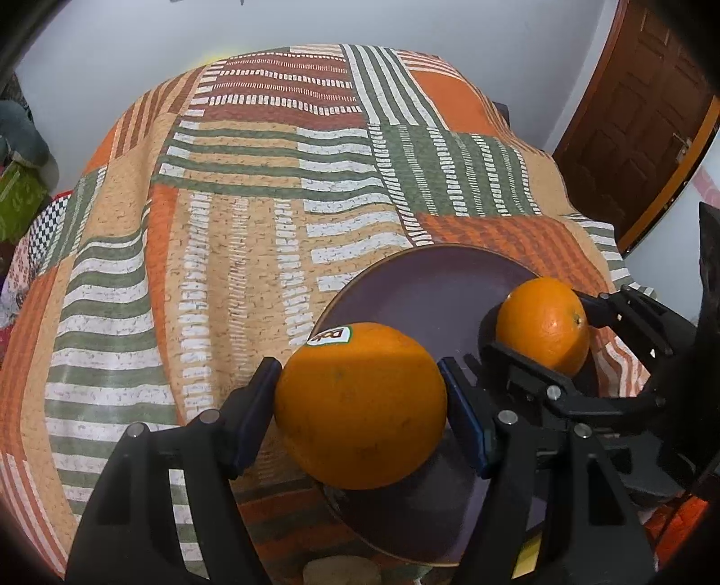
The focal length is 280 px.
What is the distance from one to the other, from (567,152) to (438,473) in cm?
218.7

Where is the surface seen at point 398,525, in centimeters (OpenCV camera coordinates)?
(1.8, 11.4, 9.7)

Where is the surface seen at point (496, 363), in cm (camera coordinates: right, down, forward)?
(6.7, 3.6, 12.2)

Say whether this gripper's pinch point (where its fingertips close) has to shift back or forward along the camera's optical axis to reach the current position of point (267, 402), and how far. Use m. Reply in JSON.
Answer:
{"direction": "back", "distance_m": 0.041}

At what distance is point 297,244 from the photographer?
18.5 centimetres

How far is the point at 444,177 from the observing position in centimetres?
25.9

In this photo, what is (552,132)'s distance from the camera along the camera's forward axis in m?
1.423

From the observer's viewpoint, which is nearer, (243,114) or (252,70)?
(243,114)

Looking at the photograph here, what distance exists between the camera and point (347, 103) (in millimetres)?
272

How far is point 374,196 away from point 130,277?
0.203 metres

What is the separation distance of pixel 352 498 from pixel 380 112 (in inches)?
13.77

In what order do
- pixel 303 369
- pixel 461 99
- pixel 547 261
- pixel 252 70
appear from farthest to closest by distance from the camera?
pixel 461 99 > pixel 252 70 > pixel 547 261 > pixel 303 369

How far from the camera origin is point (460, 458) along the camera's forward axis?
0.121m

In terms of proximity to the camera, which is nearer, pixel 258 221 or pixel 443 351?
pixel 443 351

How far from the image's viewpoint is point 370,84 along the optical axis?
0.297m

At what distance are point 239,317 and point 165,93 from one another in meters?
0.287

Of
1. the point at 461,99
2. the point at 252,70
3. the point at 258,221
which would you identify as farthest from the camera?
the point at 461,99

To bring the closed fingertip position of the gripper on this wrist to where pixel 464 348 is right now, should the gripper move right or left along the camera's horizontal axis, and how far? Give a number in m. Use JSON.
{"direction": "right", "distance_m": 0.059}

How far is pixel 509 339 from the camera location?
0.122m

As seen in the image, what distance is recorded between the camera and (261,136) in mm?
211

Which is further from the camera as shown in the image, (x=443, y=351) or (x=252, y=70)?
(x=252, y=70)

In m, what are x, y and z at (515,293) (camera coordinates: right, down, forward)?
(0.082, 0.002, 0.130)

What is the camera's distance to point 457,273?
0.163 m

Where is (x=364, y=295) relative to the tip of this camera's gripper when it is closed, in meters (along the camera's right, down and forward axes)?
(0.002, -0.032, 0.020)

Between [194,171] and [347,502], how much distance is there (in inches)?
9.15

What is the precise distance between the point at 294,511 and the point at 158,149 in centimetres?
26.3

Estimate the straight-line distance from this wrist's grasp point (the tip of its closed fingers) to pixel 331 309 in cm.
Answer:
3.2
